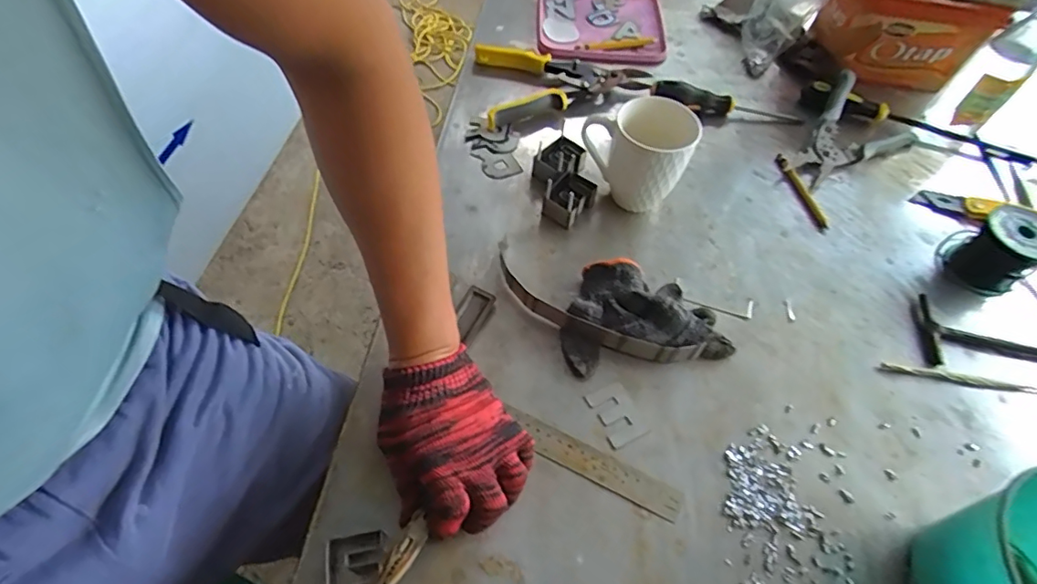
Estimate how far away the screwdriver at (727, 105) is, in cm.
70.3
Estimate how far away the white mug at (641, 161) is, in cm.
58.4
